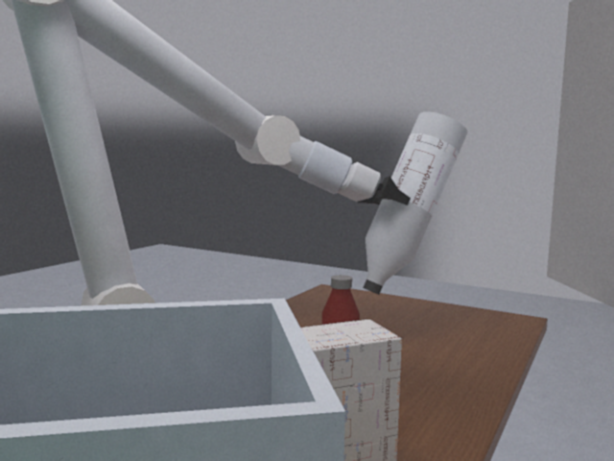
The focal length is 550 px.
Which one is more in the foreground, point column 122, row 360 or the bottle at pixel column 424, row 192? Point column 122, row 360.
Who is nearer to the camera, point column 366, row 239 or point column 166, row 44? Point column 166, row 44.
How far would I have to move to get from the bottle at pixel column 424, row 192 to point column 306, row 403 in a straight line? 66.5 centimeters.
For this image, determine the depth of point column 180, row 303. 43.8 centimeters.
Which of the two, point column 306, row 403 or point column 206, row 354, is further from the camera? Point column 206, row 354.
